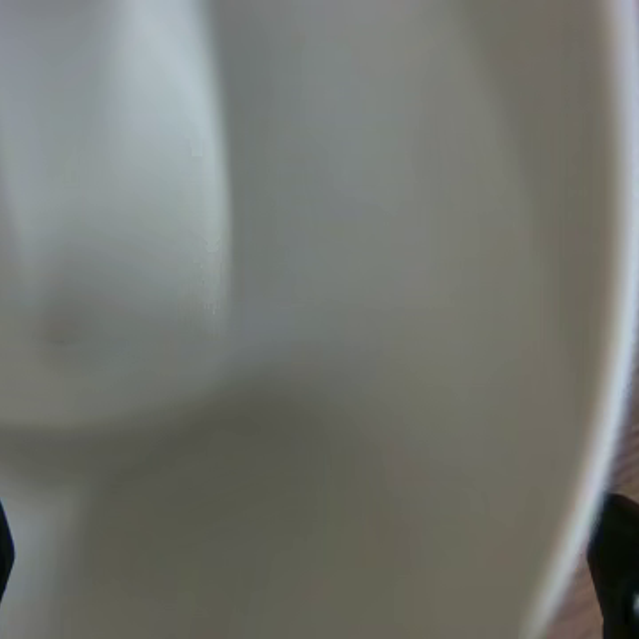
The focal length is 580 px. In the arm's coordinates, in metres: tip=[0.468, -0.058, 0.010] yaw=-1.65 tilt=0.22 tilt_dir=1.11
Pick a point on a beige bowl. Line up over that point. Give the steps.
Beige bowl: pixel (309, 357)
Going straight down, the gripper lands at: (303, 471)
Error right in the picture ≈ 0.001 m
Error up in the picture ≈ 0.024 m
Picture right, in the arm's axes = (cos(yaw), sin(yaw)) = (cos(-1.65), sin(-1.65)) = (-0.079, -0.997)
Picture up, in the arm's axes = (-sin(yaw), cos(yaw)) = (0.997, -0.079)
Move = error right × picture right + error up × picture up = 0.001 × (-0.079, -0.997) + 0.024 × (0.997, -0.079) = (0.024, -0.003) m
New position = tip + move = (0.468, -0.058) + (0.024, -0.003) = (0.492, -0.061) m
Distance to move = √(0.024² + (-0.003)²) = 0.024 m
Lined up before the move (within 0.02 m)? 0.024 ≥ 0.02, so no
